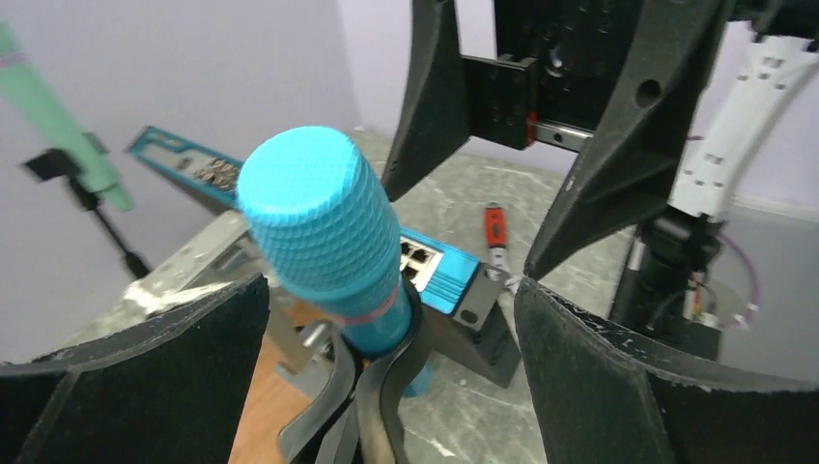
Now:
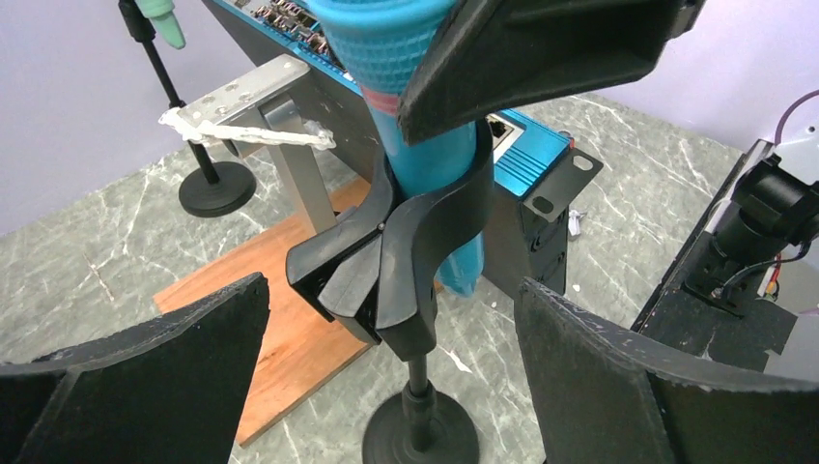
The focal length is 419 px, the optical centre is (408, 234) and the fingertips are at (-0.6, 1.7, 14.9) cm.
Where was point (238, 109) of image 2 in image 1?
[195, 272]
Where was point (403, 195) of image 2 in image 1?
[363, 358]
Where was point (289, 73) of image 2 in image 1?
[235, 229]
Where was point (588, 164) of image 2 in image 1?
[498, 275]
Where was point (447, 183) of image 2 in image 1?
[395, 341]
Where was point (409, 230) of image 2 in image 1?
[375, 389]
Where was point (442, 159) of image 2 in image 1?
[388, 330]
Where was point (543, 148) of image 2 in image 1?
[459, 269]
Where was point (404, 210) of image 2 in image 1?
[367, 375]
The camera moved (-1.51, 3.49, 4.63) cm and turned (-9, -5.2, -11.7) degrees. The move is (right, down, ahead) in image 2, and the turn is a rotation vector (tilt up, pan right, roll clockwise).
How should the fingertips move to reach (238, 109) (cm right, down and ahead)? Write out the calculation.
Match in image 1: (195, 272)
Lens distortion: small
Without the rotation = (195, 272) rotated by (9, 5.2, 11.7) degrees = (243, 168)
Shift in y = 168 - 109 = 59 px
Pixels from centre = 168 - 234 = -66 px
Depth = (focal length * move down - pixels from centre * move ahead) / shift = (419 * 3.49 - (-66) * 4.63) / 59 = (1462.31 - (-305.58)) / 59 = 1767.89 / 59 = 30.0 cm
Right of the camera = (x - centre x) * depth / focal length = (238 - 408) * 30.0 / 419 = -12.2 cm
Down from the camera = (y - centre y) * depth / focal length = (109 - 234) * 30.0 / 419 = -8.9 cm
From the fingertips = (right, down, depth) - fingertips = (-12.2, -8.9, 30.0) - (-0.6, 1.7, 14.9) = (-11.6, -10.6, 15.1) cm
Would closing now pinch that exact spot? no
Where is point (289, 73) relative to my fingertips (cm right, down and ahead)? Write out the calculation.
Match in image 1: (235, 229)
Lens distortion: small
Without the rotation = (235, 229) rotated by (9, 5.2, 11.7) degrees = (286, 133)
Shift in y = 133 - 73 = 60 px
Pixels from centre = 133 - 234 = -101 px
Depth = (focal length * move down - pixels from centre * move ahead) / shift = (419 * 3.49 - (-101) * 4.63) / 60 = (1462.31 - (-467.63)) / 60 = 1929.94 / 60 = 32.2 cm
Right of the camera = (x - centre x) * depth / focal length = (289 - 408) * 32.2 / 419 = -9.1 cm
Down from the camera = (y - centre y) * depth / focal length = (73 - 234) * 32.2 / 419 = -12.4 cm
From the fingertips = (right, down, depth) - fingertips = (-9.1, -12.4, 32.2) - (-0.6, 1.7, 14.9) = (-8.5, -14.1, 17.3) cm
Would closing now pinch that exact spot? no
